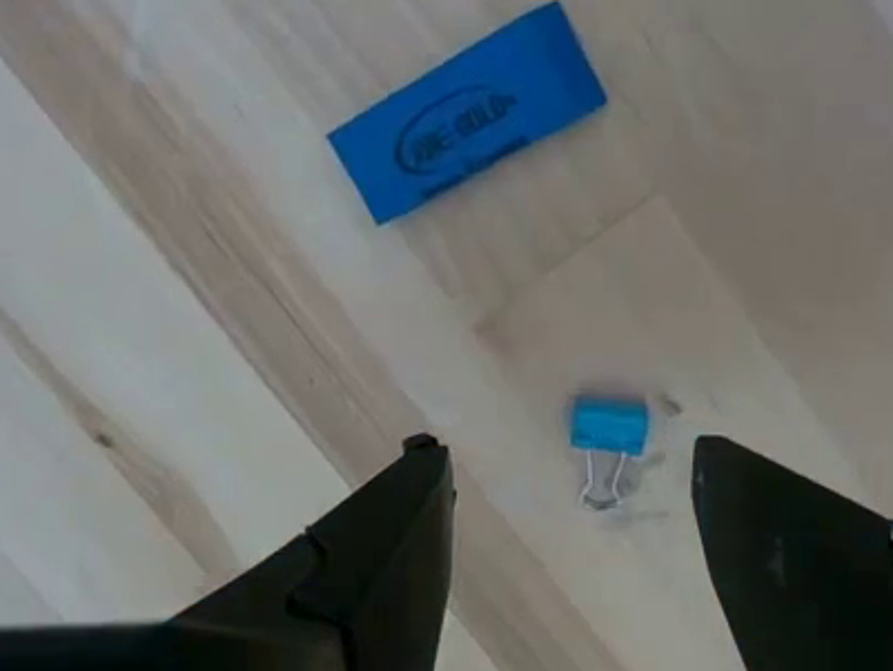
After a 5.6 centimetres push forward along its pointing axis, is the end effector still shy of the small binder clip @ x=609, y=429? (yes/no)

no

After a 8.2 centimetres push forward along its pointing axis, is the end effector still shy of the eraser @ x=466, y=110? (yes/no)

no

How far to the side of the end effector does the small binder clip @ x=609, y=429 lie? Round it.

1 centimetre to the right

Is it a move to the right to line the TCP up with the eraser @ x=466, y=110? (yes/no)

no

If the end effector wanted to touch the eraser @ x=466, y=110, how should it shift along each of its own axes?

left by 1.7 centimetres, up by 4.9 centimetres, forward by 4.2 centimetres

